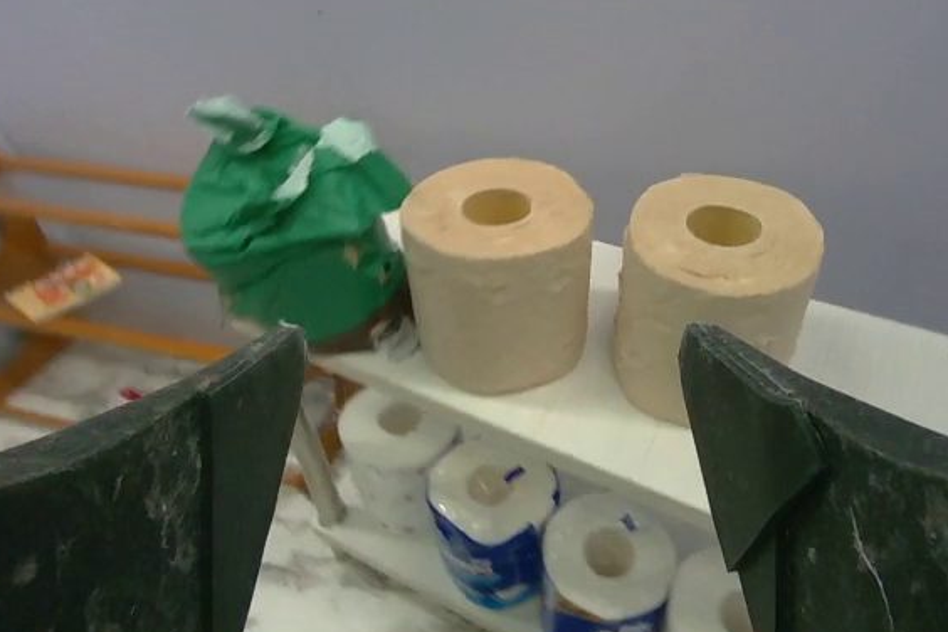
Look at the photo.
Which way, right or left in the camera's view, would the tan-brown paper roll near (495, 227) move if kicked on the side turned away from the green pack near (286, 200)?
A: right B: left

B

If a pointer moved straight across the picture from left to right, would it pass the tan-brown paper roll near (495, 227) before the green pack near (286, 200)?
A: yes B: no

B

